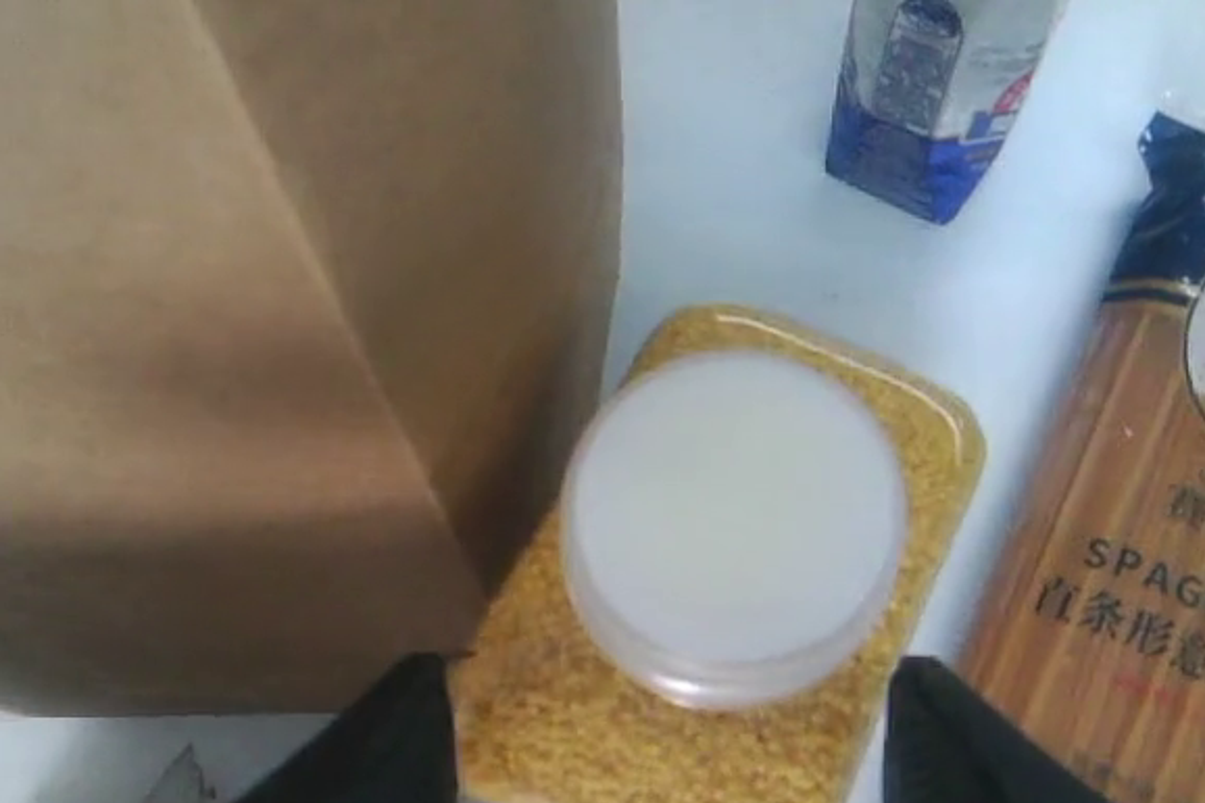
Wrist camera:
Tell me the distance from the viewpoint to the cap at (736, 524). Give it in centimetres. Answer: 11.7
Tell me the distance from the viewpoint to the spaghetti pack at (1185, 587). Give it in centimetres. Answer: 23.7
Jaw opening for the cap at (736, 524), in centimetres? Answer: 3.9
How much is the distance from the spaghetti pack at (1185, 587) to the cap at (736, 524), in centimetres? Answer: 16.5
